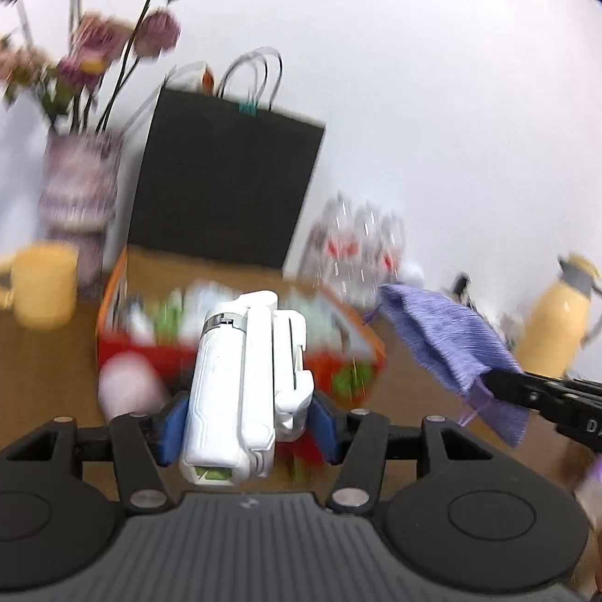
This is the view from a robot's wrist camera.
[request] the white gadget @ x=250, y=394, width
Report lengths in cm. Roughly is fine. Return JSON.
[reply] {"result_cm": 5}
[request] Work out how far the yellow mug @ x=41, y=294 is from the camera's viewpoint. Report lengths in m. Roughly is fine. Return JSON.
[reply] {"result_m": 0.36}
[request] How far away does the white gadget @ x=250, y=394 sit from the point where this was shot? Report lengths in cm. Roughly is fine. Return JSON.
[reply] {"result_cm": 14}
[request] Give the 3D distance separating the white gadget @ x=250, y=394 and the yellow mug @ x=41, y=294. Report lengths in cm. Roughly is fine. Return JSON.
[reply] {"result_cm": 34}
